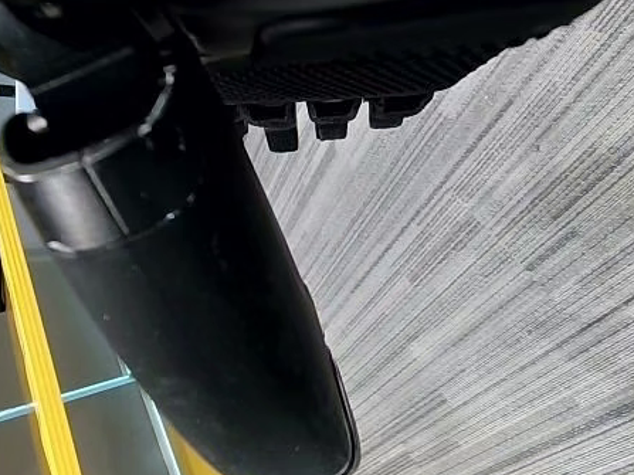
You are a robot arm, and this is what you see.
The distance from the camera to the spot at pixel <433, 389> minus the distance to the spot at pixel <158, 299> comes out to 74.4cm.
Measured from the camera, the spot at pixel <536, 131> is 62.0cm away.
As far as I can tell, the spot at pixel <338, 48> is 6.4cm from the camera.
The spot at pixel <631, 431> sits 57.6cm from the camera.
The spot at pixel <631, 431> and the spot at pixel <158, 299> sit about 71.1cm from each other.
